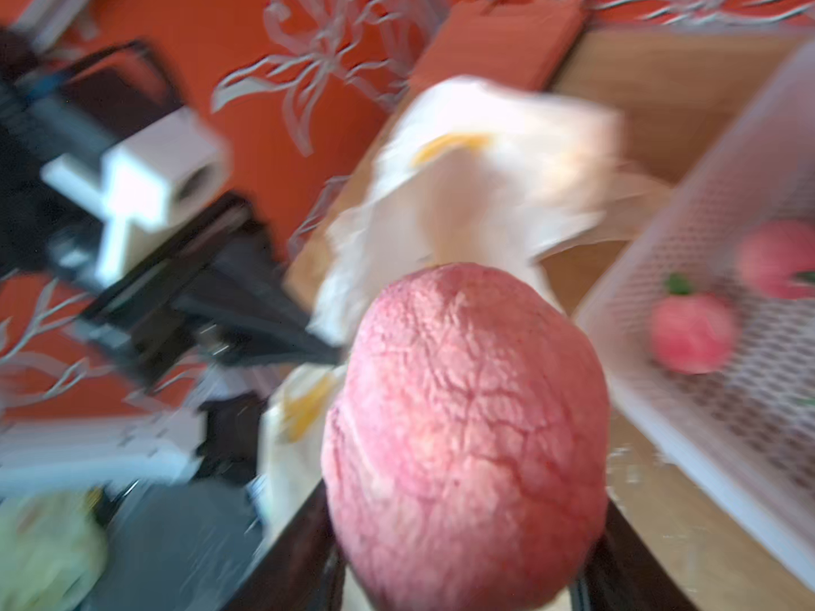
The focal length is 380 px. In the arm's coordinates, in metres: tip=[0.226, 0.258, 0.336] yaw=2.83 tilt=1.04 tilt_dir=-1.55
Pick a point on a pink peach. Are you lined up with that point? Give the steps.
Pink peach: at (468, 435)
Going straight down, the gripper lands at: (461, 484)
Gap right in the picture: about 0.021 m
Gap up in the picture: about 0.007 m
Picture right, in the arm's axes = (cos(yaw), sin(yaw)) = (cos(2.83), sin(2.83)) = (-0.952, 0.307)
Picture up, in the arm's axes = (-sin(yaw), cos(yaw)) = (-0.307, -0.952)
Move = gap right * picture right + gap up * picture up = 0.021 * (-0.952, 0.307) + 0.007 * (-0.307, -0.952) = (-0.022, 0.000) m
Target = tip + move = (0.226, 0.258) + (-0.022, 0.000) = (0.204, 0.258) m
Distance to move = sqrt((-0.022)^2 + 0.000^2) = 0.022 m
Lined up (within 0.02 m)? 0.022 >= 0.02, so no
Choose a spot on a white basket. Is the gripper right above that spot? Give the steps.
White basket: at (797, 347)
Going straight down, the gripper lands at: (461, 484)
Gap right in the picture: about 0.150 m
Gap up in the picture: about 0.099 m
Picture right, in the arm's axes = (cos(yaw), sin(yaw)) = (cos(2.83), sin(2.83)) = (-0.952, 0.307)
Picture up, in the arm's axes = (-sin(yaw), cos(yaw)) = (-0.307, -0.952)
Move = gap right * picture right + gap up * picture up = 0.150 * (-0.952, 0.307) + 0.099 * (-0.307, -0.952) = (-0.173, -0.048) m
Target = tip + move = (0.226, 0.258) + (-0.173, -0.048) = (0.053, 0.210) m
Distance to move = sqrt((-0.173)^2 + (-0.048)^2) = 0.180 m
Lined up (within 0.02 m)? 0.180 >= 0.02, so no
